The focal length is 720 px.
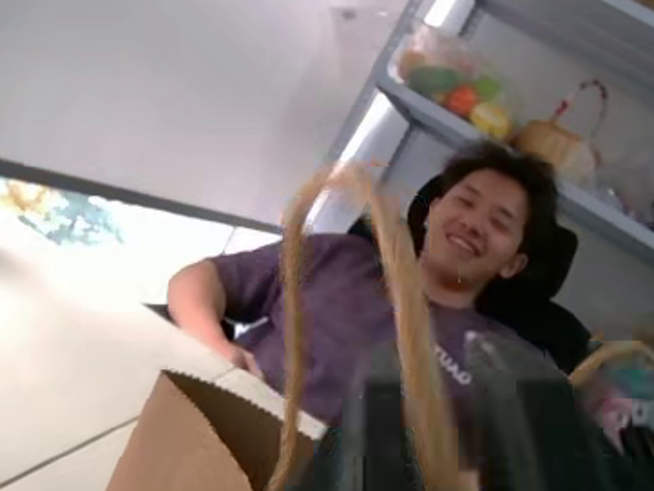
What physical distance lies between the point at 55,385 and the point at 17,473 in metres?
0.122

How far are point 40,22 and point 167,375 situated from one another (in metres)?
0.930

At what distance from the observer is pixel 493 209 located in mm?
988

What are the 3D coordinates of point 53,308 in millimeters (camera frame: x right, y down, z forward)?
(-236, 56, 629)

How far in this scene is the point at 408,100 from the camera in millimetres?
1609

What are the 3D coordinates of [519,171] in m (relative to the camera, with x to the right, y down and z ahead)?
(0.272, -0.104, 1.010)

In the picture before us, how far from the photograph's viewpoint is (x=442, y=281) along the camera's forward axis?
3.278 feet

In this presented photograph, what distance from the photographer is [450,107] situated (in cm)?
157.5

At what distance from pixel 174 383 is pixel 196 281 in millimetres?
789

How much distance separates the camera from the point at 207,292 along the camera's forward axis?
96.9cm

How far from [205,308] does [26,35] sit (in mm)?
431

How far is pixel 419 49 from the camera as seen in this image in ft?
5.267

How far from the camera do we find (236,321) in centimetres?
101.9

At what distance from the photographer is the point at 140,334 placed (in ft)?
2.256

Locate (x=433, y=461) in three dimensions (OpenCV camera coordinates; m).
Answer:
(0.010, 0.021, 0.066)

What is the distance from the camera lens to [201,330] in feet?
2.989
